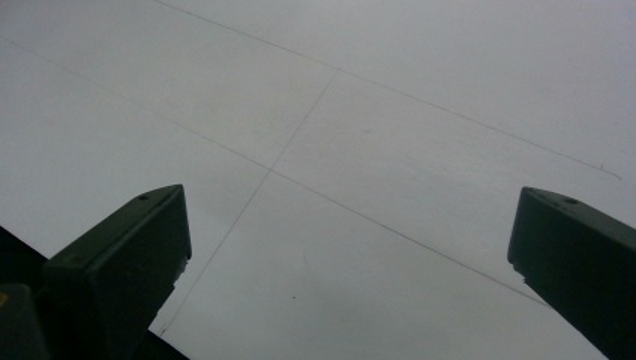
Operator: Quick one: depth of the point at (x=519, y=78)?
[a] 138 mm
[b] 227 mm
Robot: b
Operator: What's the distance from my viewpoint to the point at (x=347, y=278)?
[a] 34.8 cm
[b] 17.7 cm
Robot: b
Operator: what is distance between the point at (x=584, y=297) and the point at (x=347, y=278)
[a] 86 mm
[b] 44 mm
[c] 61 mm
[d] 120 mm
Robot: d
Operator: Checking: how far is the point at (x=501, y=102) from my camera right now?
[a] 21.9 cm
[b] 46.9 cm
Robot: a
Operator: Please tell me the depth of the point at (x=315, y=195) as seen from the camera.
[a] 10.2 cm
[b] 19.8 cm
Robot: b
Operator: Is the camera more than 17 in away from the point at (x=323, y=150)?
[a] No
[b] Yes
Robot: a
